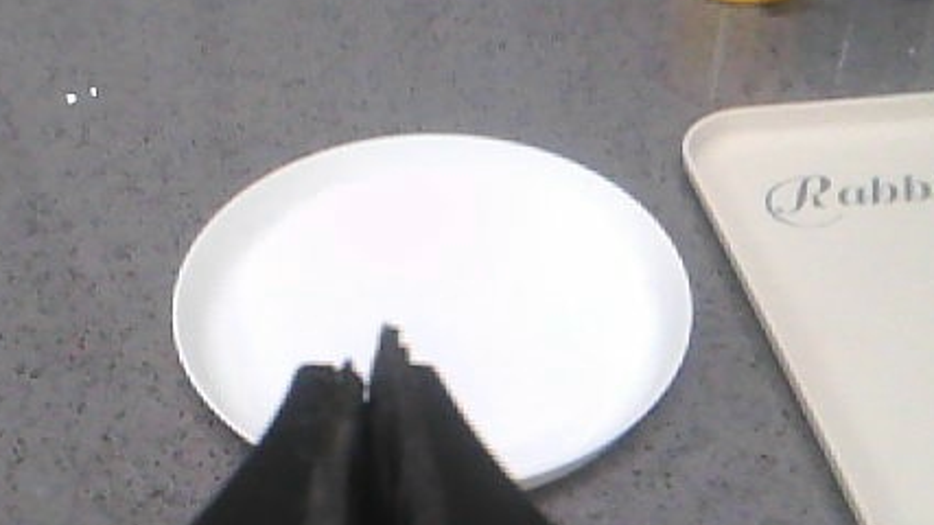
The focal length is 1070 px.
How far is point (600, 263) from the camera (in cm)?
41.4
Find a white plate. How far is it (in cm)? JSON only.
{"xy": [517, 267], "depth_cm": 42.4}
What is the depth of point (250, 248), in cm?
43.3
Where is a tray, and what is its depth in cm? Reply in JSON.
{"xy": [891, 228], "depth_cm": 42.1}
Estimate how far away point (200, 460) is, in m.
0.358
